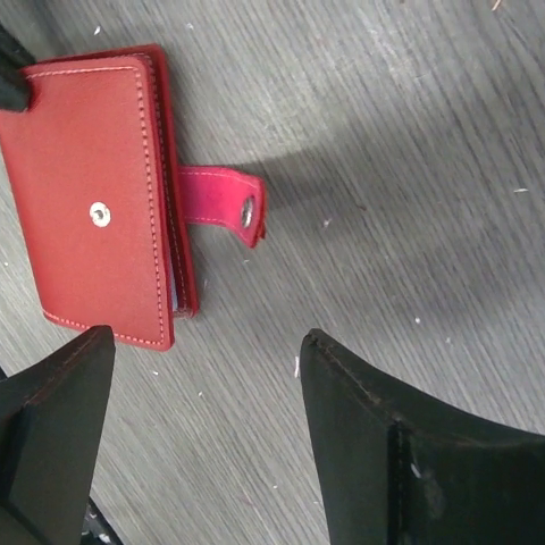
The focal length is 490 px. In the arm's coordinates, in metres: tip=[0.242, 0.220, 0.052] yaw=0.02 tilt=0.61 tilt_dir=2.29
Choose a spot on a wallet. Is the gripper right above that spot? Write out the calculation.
Wallet: pixel (110, 199)
Where the gripper would land: (252, 283)
Gap right in the image ≈ -0.047 m
Gap up in the image ≈ 0.032 m
Image right, in the arm's axes = (cos(yaw), sin(yaw)) = (cos(0.02), sin(0.02)) = (1.000, 0.020)
Image up, in the arm's axes = (-sin(yaw), cos(yaw)) = (-0.020, 1.000)
Move = gap right × image right + gap up × image up = -0.047 × (1.000, 0.020) + 0.032 × (-0.020, 1.000) = (-0.048, 0.031) m
Goal = tip + move = (0.242, 0.220) + (-0.048, 0.031) = (0.194, 0.251) m
Length of the move = √((-0.048)² + 0.031²) = 0.057 m
Lined up (within 0.02 m)? 0.057 ≥ 0.02, so no
